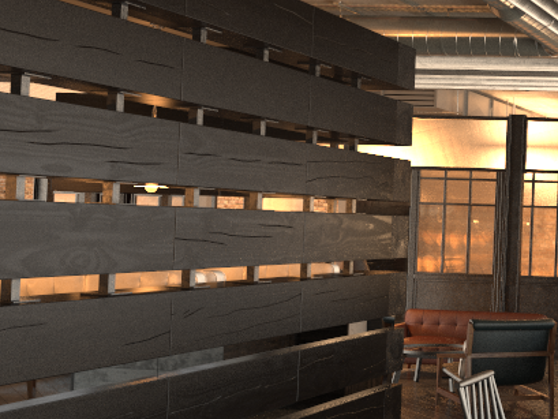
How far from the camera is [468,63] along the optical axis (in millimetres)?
8630

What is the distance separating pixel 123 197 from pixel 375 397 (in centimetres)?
309

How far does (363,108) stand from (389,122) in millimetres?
408

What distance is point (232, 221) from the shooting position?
618 centimetres

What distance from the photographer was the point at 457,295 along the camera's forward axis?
13.9m

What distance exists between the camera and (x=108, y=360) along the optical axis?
5378mm

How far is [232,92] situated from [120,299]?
125 cm

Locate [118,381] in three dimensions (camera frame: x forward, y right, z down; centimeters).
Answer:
(554, -63, 74)

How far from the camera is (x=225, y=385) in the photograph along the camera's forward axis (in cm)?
618

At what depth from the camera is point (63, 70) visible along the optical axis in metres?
5.07

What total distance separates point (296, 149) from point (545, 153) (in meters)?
6.22

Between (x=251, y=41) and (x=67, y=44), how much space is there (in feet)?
4.87

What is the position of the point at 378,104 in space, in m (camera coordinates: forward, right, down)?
(7.66, 0.60, -0.67)

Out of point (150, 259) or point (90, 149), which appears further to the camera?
point (150, 259)

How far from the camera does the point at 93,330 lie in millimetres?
5288

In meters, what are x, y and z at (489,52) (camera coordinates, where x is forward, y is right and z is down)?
(8.18, 1.39, -1.12)

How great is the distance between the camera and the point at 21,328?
16.2ft

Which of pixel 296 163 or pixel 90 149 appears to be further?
pixel 296 163

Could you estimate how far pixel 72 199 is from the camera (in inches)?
637

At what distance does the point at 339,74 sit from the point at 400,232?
1.20 m

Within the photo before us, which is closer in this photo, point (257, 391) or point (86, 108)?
point (86, 108)

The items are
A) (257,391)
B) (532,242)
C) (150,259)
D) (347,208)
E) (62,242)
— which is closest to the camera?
(62,242)

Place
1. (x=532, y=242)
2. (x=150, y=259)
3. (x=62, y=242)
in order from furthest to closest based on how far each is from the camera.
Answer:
(x=532, y=242), (x=150, y=259), (x=62, y=242)
